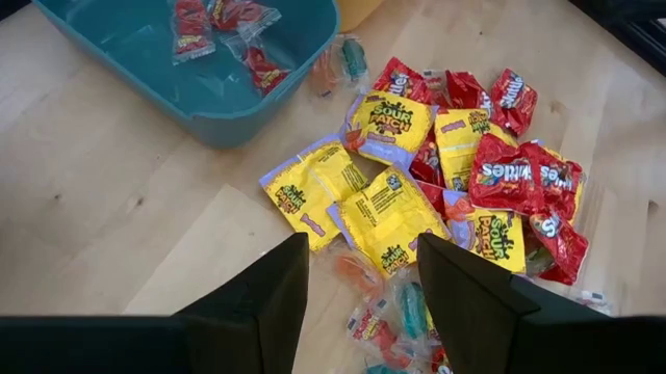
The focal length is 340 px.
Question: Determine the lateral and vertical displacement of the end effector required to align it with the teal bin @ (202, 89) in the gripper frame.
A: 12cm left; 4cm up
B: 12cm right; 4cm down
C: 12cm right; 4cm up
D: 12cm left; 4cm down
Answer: A: 12cm left; 4cm up

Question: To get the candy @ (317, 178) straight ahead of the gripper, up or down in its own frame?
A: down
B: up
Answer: A: down

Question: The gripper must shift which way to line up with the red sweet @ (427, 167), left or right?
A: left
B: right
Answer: B: right

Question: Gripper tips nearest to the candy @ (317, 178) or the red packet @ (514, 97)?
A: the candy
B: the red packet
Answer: A: the candy

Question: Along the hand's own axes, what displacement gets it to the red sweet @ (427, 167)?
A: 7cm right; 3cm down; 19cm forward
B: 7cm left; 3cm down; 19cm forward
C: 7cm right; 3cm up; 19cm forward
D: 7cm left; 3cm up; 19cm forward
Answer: A: 7cm right; 3cm down; 19cm forward

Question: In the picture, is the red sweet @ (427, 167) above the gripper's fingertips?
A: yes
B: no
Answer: A: yes

